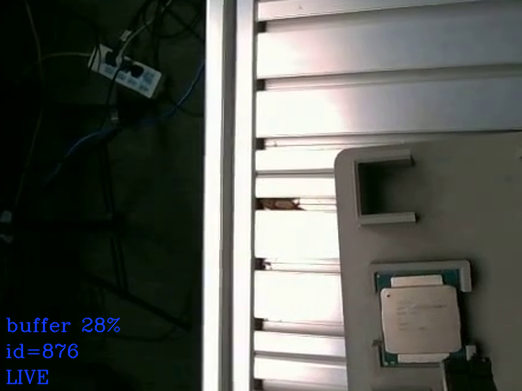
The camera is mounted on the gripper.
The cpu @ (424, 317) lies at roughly 25 centimeters from the camera.
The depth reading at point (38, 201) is 140 centimeters.
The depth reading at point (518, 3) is 26 centimeters.
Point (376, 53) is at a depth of 29 centimeters.
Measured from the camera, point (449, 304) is 25 centimeters away.
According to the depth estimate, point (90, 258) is 133 centimeters from the camera.
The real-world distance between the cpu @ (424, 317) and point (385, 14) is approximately 18 centimeters.
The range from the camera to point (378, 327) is 27 centimeters.
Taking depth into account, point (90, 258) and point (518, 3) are 127 centimeters apart.
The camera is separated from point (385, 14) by 28 centimeters.
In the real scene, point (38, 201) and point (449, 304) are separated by 137 centimeters, point to point.
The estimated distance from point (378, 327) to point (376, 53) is 17 centimeters.
